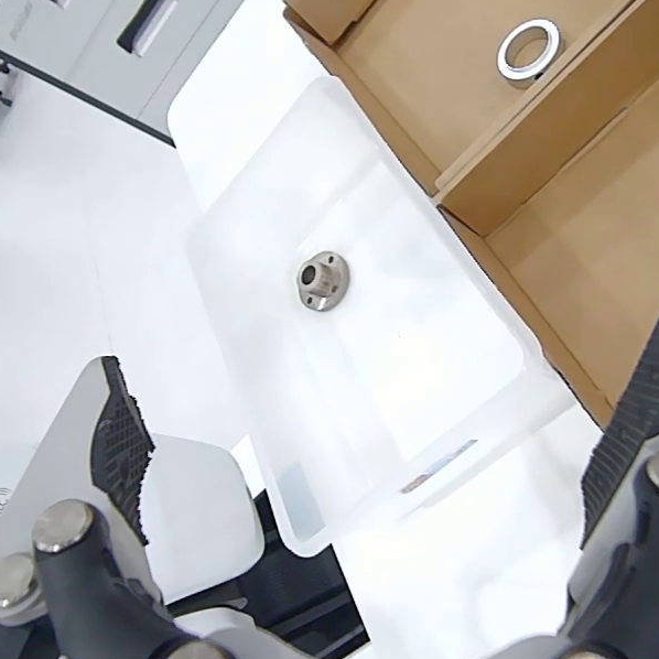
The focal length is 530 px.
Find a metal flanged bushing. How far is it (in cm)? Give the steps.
Pixel: (324, 276)
Opposite edges: (323, 251), (323, 311)
Span in the image = 311 - 251 = 60 px
True span ≈ 5.4 cm
Distance = focal length × true span / span in the image = 530 × 5.4 / 60 = 47.7 cm
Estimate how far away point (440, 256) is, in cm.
41.8
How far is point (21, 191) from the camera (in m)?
3.316
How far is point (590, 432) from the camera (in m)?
0.326
